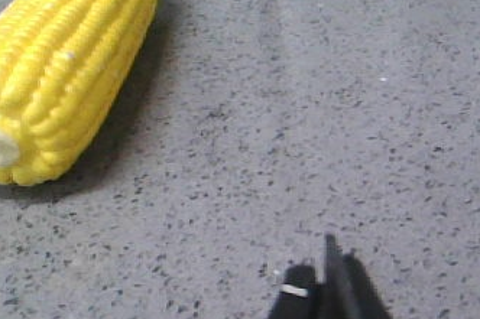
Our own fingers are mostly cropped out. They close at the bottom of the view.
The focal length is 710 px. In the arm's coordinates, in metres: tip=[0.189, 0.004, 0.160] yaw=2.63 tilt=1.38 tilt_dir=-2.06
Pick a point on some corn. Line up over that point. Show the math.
Corn: pixel (25, 95)
Going straight down, the gripper lands: below the image
Offset right in the image ≈ -0.093 m
Offset up in the image ≈ 0.109 m
Image right, in the arm's axes = (cos(yaw), sin(yaw)) = (cos(2.63), sin(2.63)) = (-0.872, 0.490)
Image up, in the arm's axes = (-sin(yaw), cos(yaw)) = (-0.490, -0.872)
Move = offset right * image right + offset up * image up = -0.093 * (-0.872, 0.490) + 0.109 * (-0.490, -0.872) = (0.028, -0.141) m
New position = tip + move = (0.189, 0.004) + (0.028, -0.141) = (0.217, -0.137) m
Distance to move = sqrt(0.028^2 + (-0.141)^2) = 0.144 m
Lined up to begin with (within 0.02 m)? 0.144 >= 0.02, so no
